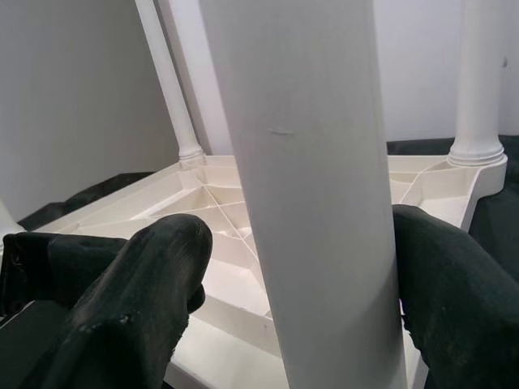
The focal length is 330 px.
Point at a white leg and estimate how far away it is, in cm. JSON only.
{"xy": [296, 60], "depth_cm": 6.2}
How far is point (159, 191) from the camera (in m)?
0.594
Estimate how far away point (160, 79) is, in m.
0.628
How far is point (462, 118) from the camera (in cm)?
36.5
